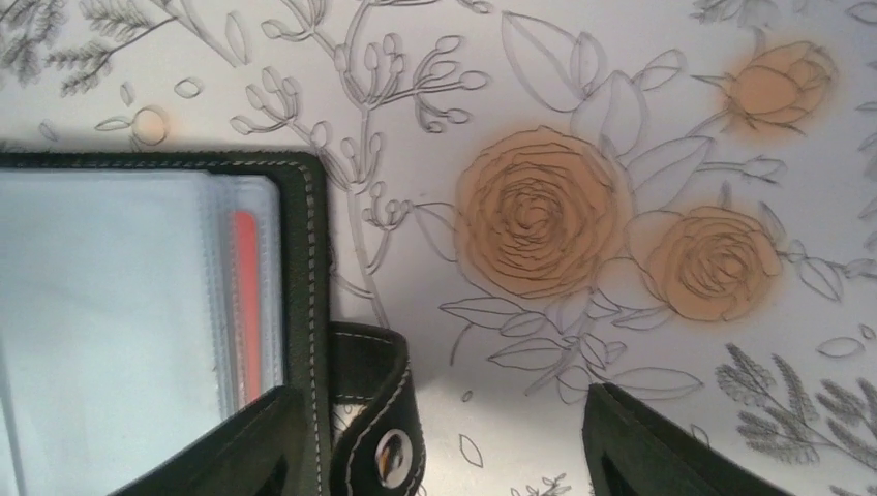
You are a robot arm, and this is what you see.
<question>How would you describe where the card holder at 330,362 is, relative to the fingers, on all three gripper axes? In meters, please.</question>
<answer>left 0.029, up 0.000, forward 0.014</answer>
